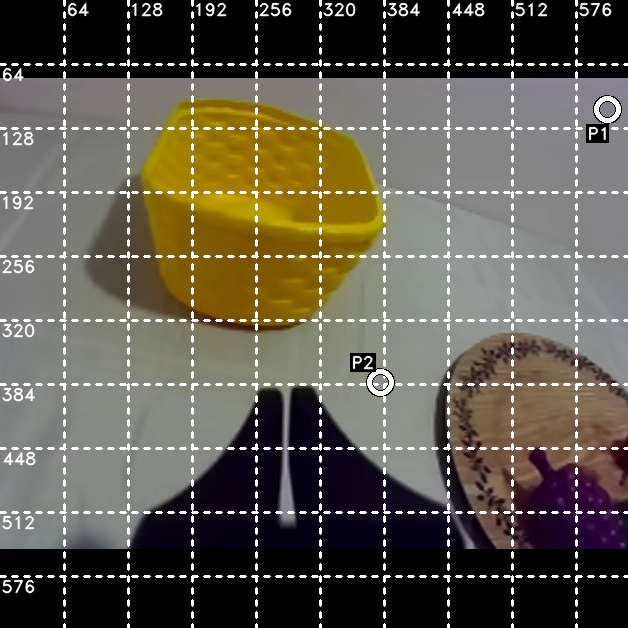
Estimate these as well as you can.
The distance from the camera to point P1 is 61.0 centimetres.
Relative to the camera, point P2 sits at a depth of 40.9 centimetres.
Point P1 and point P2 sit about 59.2 centimetres from each other.
